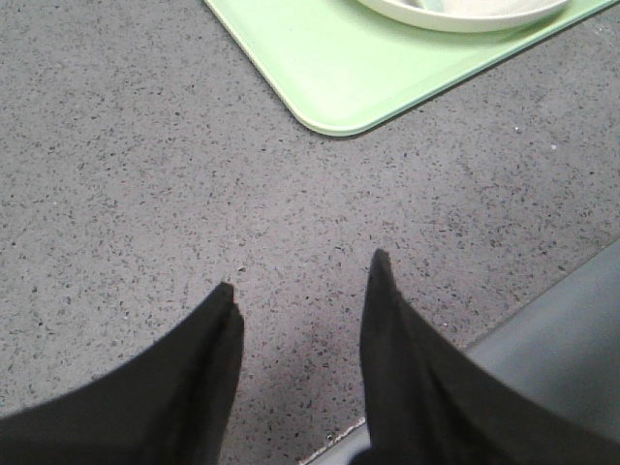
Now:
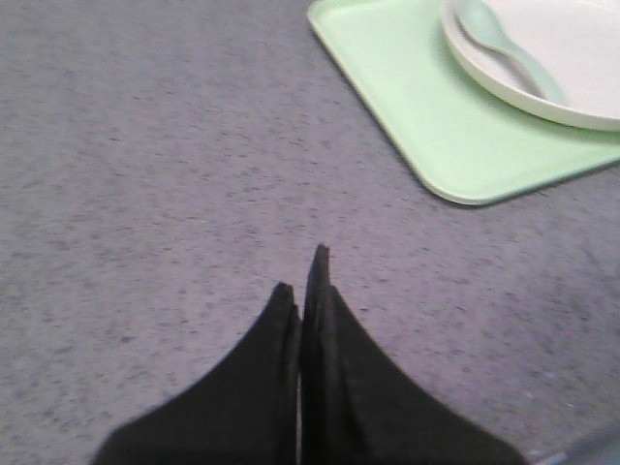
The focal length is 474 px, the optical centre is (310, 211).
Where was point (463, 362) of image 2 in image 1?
[343, 303]
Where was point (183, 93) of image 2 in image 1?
[19, 52]
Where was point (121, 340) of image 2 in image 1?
out of view
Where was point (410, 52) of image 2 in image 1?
out of view
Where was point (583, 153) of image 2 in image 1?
[460, 59]
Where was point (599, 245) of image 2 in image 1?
[476, 157]
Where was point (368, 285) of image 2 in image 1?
[245, 240]
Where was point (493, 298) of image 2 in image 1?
[372, 232]
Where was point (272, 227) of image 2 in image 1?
[136, 194]
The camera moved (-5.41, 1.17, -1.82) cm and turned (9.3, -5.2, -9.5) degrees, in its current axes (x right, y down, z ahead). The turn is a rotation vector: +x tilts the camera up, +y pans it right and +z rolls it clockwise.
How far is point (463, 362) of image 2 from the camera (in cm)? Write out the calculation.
Match in image 1: (343, 303)
Lens distortion: small
Corrected for the turn = (343, 303) rotated by (-9.3, 5.2, 9.5) degrees = (366, 395)
Parallax in x = 366 - 463 = -97 px
Pixels from centre = 366 - 310 = 56 px
Depth = (focal length * move right - pixels from centre * move ahead) / parallax = (474 * (-5.41) - 56 * (-1.82)) / (-97) = (-2564.34 - (-101.92)) / (-97) = -2462.42 / (-97) = 25.4 cm
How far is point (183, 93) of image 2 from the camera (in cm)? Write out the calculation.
Match in image 1: (19, 52)
Lens distortion: small
Corrected for the turn = (19, 52) rotated by (-9.3, 5.2, 9.5) degrees = (107, 101)
Parallax in x = 107 - 183 = -76 px
Pixels from centre = 107 - 310 = -203 px
Depth = (focal length * move right - pixels from centre * move ahead) / parallax = (474 * (-5.41) - (-203) * (-1.82)) / (-76) = (-2564.34 - 369.46) / (-76) = -2933.8 / (-76) = 38.6 cm
